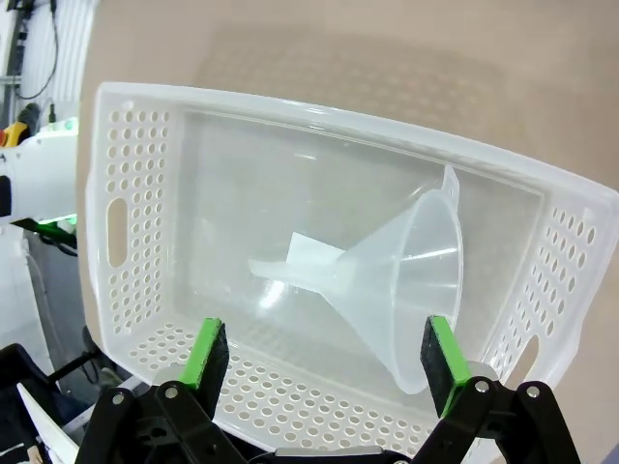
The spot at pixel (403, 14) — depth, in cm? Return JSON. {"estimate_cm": 17.9}
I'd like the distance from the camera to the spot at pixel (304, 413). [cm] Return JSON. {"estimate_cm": 23.9}
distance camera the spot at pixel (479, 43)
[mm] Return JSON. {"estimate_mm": 169}
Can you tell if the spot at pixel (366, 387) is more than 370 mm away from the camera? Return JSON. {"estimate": false}
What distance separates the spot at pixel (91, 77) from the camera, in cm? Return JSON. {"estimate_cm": 27.8}
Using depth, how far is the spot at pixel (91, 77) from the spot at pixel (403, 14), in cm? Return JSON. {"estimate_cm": 29.7}
